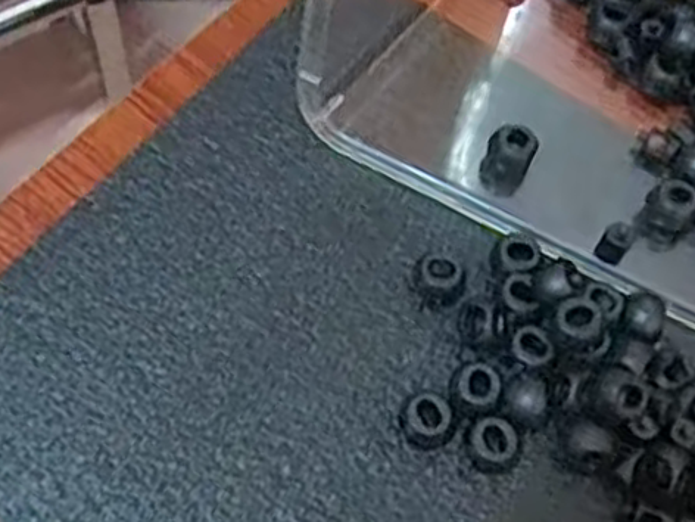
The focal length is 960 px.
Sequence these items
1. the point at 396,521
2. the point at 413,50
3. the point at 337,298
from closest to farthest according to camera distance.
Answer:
the point at 396,521 < the point at 337,298 < the point at 413,50

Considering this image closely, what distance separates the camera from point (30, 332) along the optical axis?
0.318 m

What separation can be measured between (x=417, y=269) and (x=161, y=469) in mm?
110

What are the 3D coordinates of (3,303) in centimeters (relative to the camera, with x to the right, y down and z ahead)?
(-11.7, 1.4, 32.3)

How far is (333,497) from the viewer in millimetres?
304

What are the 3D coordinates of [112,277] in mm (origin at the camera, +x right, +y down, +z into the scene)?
(-82, 6, 331)

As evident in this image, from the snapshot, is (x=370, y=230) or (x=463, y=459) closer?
(x=463, y=459)

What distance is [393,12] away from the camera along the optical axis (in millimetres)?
367

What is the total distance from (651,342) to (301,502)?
12.6 cm

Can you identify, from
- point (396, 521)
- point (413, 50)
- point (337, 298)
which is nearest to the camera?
point (396, 521)

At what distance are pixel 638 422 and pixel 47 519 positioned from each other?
0.187 meters

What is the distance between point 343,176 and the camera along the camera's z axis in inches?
13.97

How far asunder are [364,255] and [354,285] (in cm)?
1.2

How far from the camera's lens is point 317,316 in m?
0.331

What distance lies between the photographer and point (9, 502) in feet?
0.972

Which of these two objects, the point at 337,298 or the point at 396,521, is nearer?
the point at 396,521

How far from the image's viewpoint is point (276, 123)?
0.363m

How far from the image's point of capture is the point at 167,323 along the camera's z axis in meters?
0.326

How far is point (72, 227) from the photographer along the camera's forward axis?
1.110 feet

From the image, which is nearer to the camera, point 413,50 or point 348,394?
point 348,394

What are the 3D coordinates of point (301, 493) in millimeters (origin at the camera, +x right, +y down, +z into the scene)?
(-15, 73, 304)

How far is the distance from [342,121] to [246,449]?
0.123m
